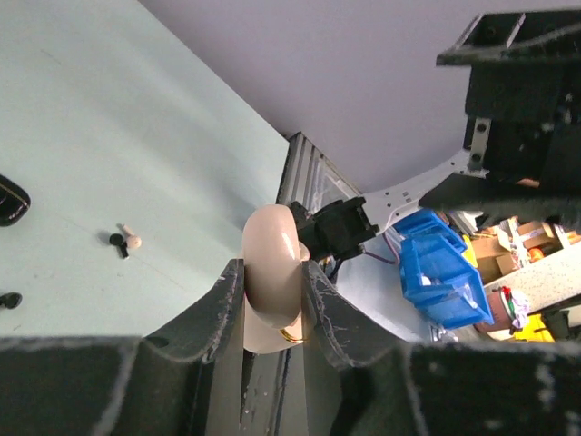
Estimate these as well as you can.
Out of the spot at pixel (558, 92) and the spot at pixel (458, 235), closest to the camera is the spot at pixel (558, 92).
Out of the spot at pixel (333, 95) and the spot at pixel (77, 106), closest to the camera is the spot at pixel (77, 106).
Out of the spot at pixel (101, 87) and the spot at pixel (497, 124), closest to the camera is the spot at pixel (497, 124).
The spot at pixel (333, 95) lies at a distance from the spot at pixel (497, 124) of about 0.561 meters.
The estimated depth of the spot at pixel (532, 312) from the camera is 3.812 meters.
